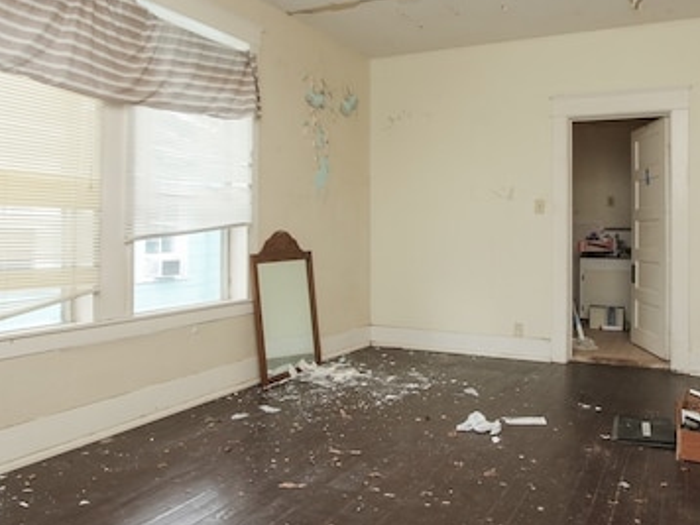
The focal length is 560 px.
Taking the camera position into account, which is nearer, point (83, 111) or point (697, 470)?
point (697, 470)

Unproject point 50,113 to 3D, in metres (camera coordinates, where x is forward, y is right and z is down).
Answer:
(2.89, -1.40, -0.73)

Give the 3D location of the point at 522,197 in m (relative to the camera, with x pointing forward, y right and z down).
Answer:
(4.54, 1.47, -0.55)

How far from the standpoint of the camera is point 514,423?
308 centimetres

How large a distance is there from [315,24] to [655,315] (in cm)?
360

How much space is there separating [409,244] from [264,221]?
1.54m

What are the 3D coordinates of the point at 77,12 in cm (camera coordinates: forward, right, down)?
(289, -130, -123)

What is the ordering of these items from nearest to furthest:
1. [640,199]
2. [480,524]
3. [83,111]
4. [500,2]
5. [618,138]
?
[480,524], [83,111], [500,2], [640,199], [618,138]

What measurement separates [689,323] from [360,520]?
309 centimetres

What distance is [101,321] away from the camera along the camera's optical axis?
317cm

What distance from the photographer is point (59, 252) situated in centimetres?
300

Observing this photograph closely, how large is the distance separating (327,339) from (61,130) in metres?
2.55

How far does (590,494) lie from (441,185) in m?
3.16

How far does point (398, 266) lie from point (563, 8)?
2608mm

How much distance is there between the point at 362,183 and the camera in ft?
17.0

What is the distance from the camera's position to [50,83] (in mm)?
2845

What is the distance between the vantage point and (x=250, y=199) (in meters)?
4.00

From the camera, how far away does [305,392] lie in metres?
3.84

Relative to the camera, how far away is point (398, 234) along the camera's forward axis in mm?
5194

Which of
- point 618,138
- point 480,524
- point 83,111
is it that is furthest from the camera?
point 618,138

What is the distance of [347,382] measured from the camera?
4.03m

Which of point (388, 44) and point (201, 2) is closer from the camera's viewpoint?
point (201, 2)
